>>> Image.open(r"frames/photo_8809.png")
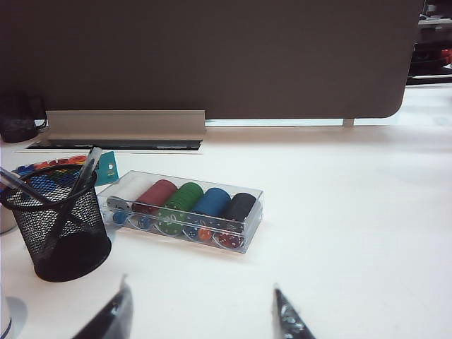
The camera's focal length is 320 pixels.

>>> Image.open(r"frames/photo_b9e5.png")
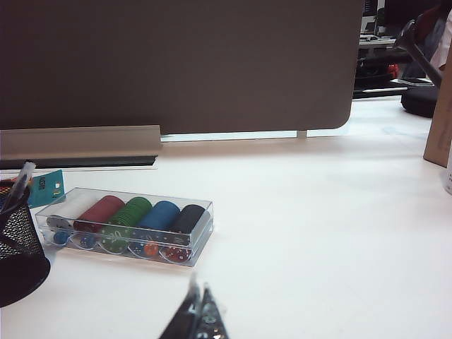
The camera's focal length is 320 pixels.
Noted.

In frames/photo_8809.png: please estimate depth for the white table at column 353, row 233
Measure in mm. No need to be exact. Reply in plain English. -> The white table at column 353, row 233 appears at a camera distance of 394 mm.
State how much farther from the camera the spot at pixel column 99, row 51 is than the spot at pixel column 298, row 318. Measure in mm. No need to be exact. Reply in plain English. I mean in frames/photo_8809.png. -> With the spot at pixel column 298, row 318 set to zero depth, the spot at pixel column 99, row 51 sits at 398 mm.
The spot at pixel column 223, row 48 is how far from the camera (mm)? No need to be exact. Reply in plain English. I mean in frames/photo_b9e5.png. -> Along the camera's viewing axis, the spot at pixel column 223, row 48 is 650 mm out.
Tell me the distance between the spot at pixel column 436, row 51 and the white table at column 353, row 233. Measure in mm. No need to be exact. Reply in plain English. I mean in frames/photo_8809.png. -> Measured in 3D, the distance from the spot at pixel column 436, row 51 to the white table at column 353, row 233 is 1001 mm.
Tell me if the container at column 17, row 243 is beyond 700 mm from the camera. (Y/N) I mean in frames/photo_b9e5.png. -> N
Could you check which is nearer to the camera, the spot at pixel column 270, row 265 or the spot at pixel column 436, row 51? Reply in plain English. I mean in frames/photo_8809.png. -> The spot at pixel column 270, row 265 and the spot at pixel column 436, row 51 differ in depth, and the closer of them is the spot at pixel column 270, row 265.
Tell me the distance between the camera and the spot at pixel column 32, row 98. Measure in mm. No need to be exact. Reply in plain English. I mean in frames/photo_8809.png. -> Along the camera's viewing axis, the spot at pixel column 32, row 98 is 733 mm out.
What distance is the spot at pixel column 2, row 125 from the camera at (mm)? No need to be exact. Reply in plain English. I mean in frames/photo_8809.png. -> As far as I can tell, the spot at pixel column 2, row 125 is 704 mm from the camera.
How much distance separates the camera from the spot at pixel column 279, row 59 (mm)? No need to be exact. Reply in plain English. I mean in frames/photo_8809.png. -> The camera is separated from the spot at pixel column 279, row 59 by 660 mm.
